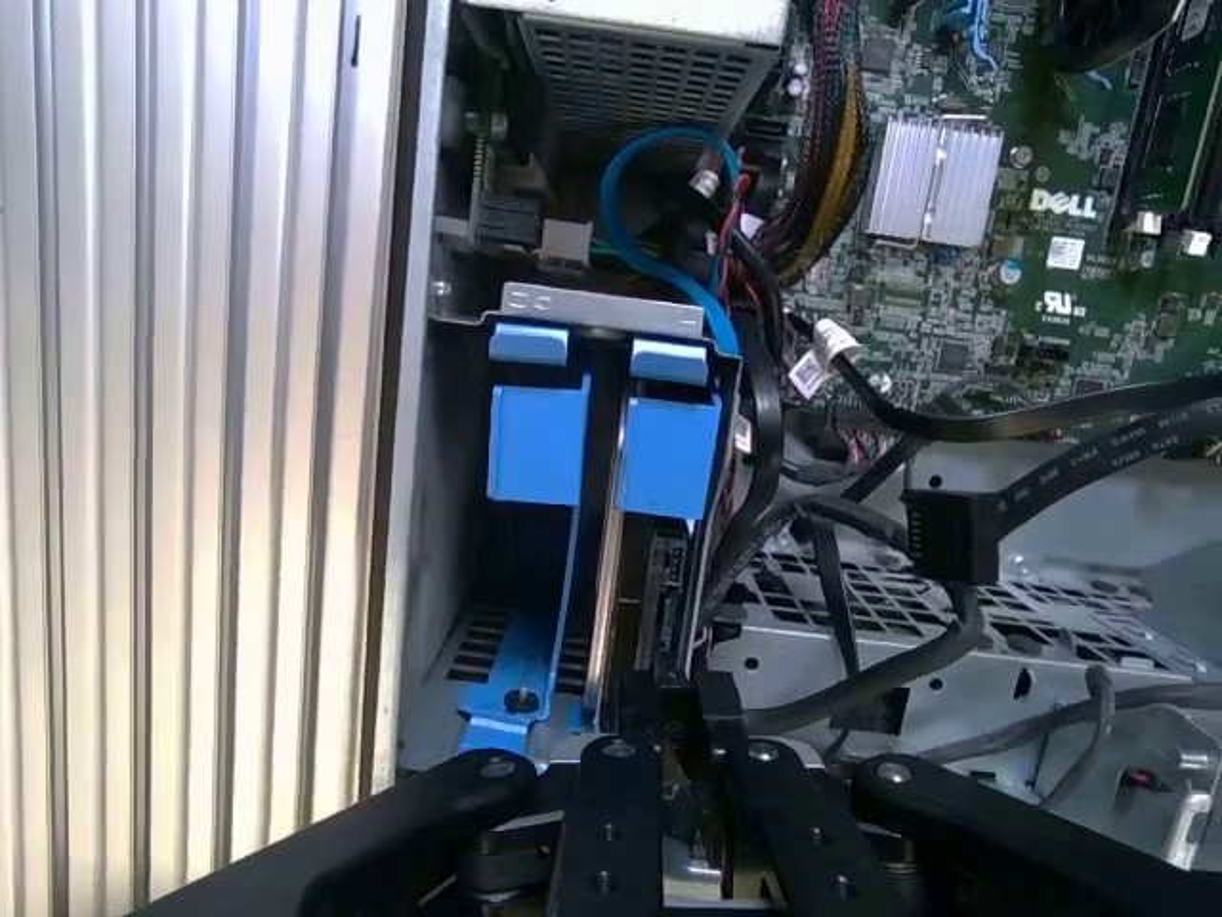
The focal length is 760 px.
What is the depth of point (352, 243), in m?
0.310
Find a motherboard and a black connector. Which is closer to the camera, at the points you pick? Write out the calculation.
Motherboard: pixel (1089, 287), depth ≈ 29.3 cm
Black connector: pixel (951, 526), depth ≈ 11.6 cm
Compare the depths: 11.6 < 29.3
Closer to the camera: black connector
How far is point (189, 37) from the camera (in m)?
0.294
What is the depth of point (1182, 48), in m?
0.264
